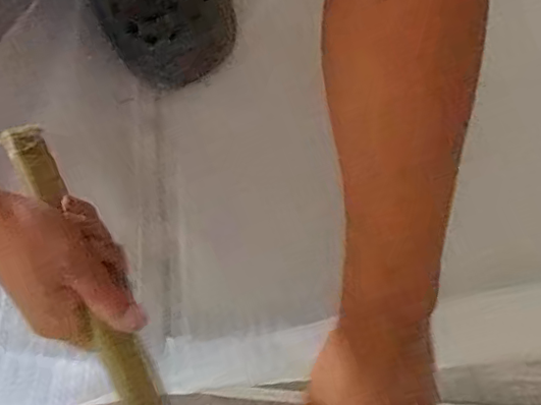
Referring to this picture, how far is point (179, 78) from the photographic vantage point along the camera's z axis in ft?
1.737

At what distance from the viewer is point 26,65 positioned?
550 millimetres

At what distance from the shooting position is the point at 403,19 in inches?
12.01

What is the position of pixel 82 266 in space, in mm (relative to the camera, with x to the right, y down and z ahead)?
(-125, 42, 368)

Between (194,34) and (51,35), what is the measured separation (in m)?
0.152

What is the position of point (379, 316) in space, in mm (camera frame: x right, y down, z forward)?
(65, 70, 371)

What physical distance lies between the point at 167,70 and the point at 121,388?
293 millimetres

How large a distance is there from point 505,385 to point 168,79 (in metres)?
0.403

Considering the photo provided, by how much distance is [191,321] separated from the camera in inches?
19.54

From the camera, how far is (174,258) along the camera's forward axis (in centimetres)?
51.6

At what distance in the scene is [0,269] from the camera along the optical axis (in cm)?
36.6

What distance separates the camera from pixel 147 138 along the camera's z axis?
54.7 centimetres

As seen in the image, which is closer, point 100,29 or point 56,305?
point 56,305

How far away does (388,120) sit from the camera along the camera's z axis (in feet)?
1.092

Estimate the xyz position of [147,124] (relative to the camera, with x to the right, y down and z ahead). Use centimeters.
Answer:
(-12.1, -7.6, 55.0)

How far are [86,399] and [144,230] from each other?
0.511 feet

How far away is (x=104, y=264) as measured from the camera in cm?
37.9

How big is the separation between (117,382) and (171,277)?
0.521ft

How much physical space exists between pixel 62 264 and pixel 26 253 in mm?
24

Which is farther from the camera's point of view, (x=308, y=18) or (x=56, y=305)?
(x=308, y=18)
